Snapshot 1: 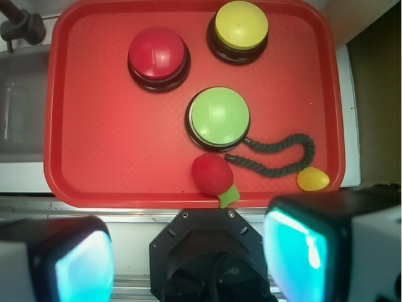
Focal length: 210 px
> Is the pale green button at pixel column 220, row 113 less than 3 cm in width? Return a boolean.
false
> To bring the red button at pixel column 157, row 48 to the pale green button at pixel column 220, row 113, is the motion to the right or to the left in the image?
right
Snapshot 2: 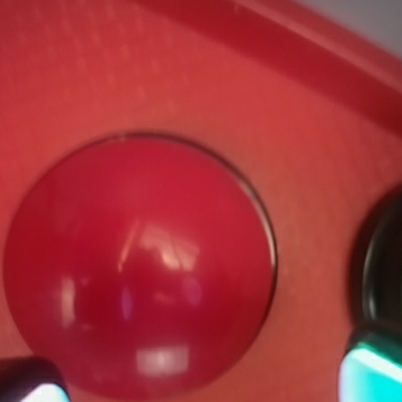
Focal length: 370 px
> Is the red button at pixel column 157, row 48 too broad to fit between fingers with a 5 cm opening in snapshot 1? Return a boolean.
true
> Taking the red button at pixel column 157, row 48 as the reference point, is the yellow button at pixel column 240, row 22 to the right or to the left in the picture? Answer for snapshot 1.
right
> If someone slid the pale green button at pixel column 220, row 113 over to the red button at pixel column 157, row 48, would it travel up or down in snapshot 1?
up
